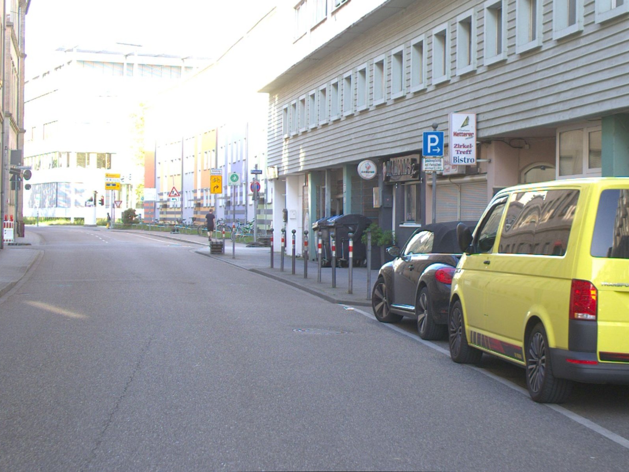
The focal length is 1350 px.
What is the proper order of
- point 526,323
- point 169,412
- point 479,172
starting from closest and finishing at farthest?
point 169,412 < point 526,323 < point 479,172

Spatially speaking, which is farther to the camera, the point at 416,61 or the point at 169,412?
the point at 416,61

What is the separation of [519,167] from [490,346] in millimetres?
12804

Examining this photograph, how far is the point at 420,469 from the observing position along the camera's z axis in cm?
822

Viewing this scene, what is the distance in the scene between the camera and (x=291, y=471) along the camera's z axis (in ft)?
26.4

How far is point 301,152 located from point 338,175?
217 inches

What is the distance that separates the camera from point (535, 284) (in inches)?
458

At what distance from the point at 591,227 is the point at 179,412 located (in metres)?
3.52

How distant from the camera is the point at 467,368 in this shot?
13.8 meters

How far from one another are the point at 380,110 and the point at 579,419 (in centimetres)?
2512

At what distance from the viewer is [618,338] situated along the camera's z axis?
10.4 m

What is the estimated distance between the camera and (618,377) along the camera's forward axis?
10.3 meters

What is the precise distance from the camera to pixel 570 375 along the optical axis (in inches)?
427

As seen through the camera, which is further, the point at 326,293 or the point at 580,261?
the point at 326,293

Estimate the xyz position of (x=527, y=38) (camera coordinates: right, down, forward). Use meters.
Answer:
(3.72, -3.42, 23.45)

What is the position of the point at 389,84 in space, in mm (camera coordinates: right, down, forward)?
(1928, -3842, 34419)

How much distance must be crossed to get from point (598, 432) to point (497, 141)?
649 inches

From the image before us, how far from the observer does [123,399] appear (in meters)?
11.0

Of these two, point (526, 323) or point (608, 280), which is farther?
point (526, 323)

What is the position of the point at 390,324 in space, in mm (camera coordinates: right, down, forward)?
(1066, 1231, 18912)

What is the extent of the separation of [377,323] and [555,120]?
523 centimetres

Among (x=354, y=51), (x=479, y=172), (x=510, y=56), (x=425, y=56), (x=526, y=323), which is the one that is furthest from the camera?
(x=354, y=51)

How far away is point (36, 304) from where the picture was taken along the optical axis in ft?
73.3
